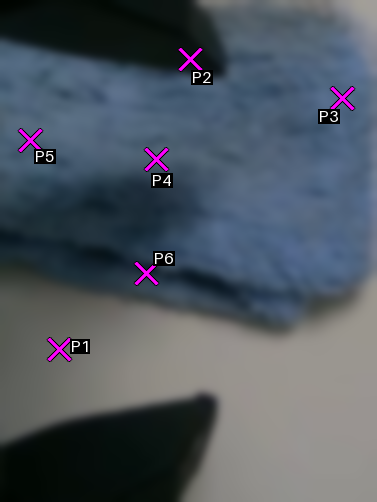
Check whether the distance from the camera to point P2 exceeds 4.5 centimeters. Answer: Yes
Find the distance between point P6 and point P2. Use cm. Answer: In the real scene, point P6 and point P2 are separated by 7.2 centimeters, point to point.
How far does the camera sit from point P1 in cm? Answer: The camera sees point P1 at a depth of 15.6 centimeters.
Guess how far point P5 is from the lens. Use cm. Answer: The depth at point P5 is 15.3 centimeters.
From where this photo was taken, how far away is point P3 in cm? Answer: The z-distance from the camera to point P3 is 16.8 centimeters.
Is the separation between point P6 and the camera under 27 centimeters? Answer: Yes
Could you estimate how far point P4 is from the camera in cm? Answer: The z-distance from the camera to point P4 is 15.9 centimeters.
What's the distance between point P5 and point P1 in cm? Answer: Going straight from point P5 to point P1 covers 5.7 centimeters.
